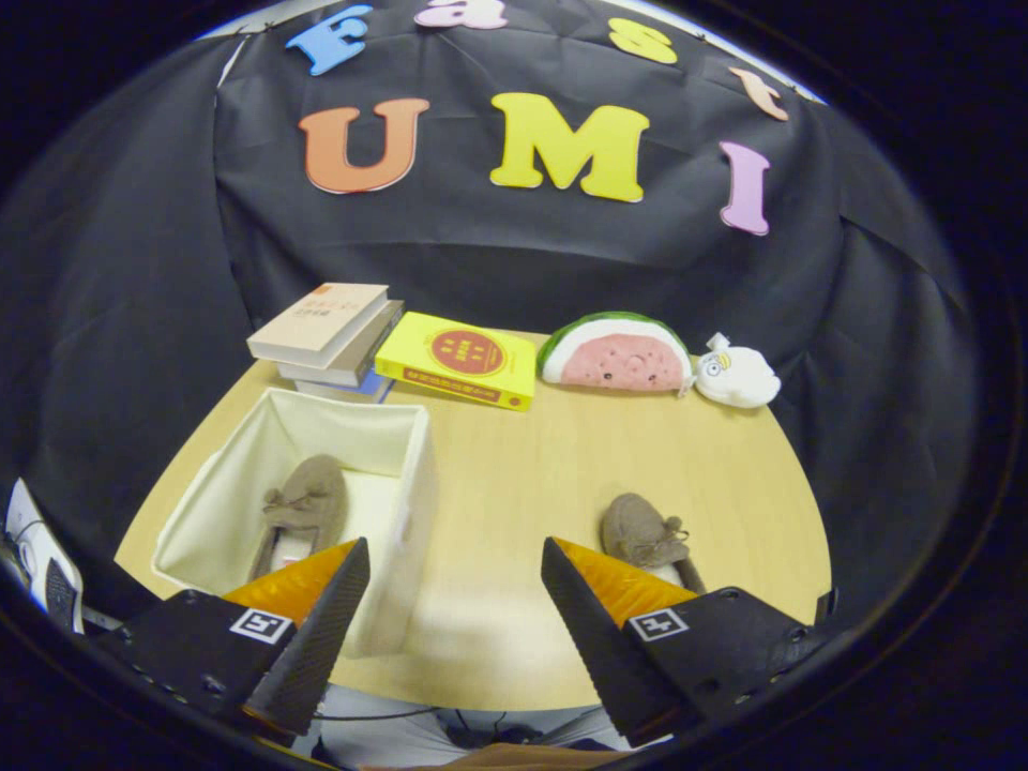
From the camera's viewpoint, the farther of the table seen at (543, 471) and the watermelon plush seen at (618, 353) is the watermelon plush.
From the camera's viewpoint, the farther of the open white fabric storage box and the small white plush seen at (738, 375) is the small white plush.
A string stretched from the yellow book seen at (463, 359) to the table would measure 10.0 in.
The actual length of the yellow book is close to 10.5 in.
